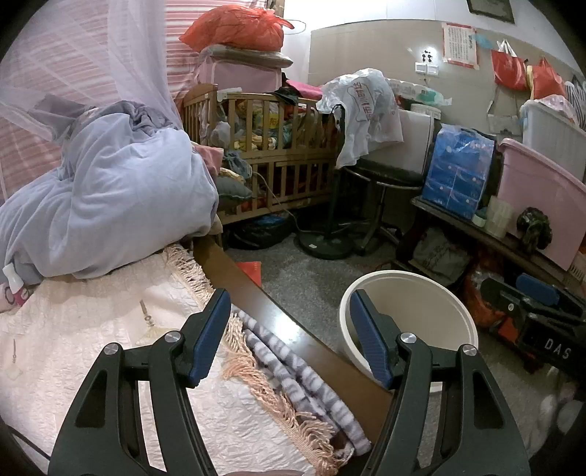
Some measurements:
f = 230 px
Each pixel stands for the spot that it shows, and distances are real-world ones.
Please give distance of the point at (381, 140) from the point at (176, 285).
Roughly 110.4 cm.

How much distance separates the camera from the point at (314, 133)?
Roughly 117.0 cm.

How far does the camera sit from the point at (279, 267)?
Roughly 114.9 cm.

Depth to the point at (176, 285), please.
Roughly 32.4 cm.

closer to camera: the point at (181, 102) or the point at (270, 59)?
The point at (270, 59).

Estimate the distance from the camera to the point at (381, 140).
Roughly 100.6 cm.

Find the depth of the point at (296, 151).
Roughly 114.8 cm.

